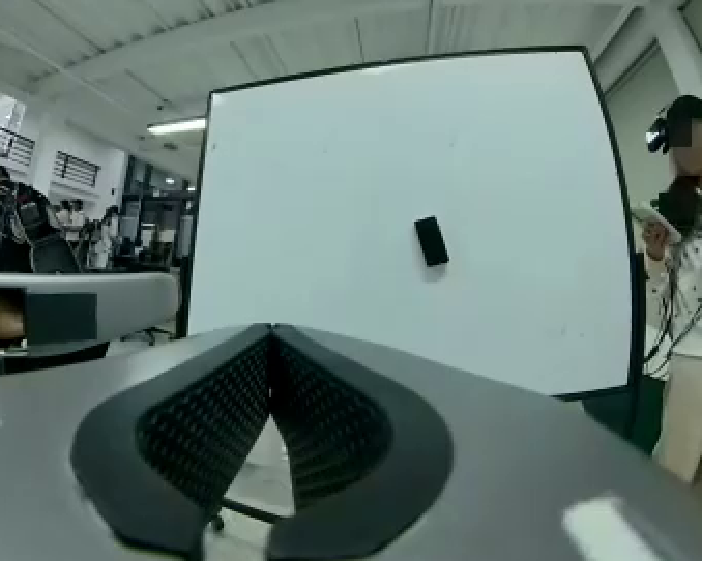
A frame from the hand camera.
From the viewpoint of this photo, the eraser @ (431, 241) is 68.1 centimetres away.
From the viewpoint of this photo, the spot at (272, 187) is 74.4 centimetres away.
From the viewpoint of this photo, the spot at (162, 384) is 7.2 centimetres away.
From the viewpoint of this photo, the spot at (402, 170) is 69.0 centimetres away.
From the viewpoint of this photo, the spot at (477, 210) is 66.8 centimetres away.
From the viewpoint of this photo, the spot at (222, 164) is 76.6 centimetres away.
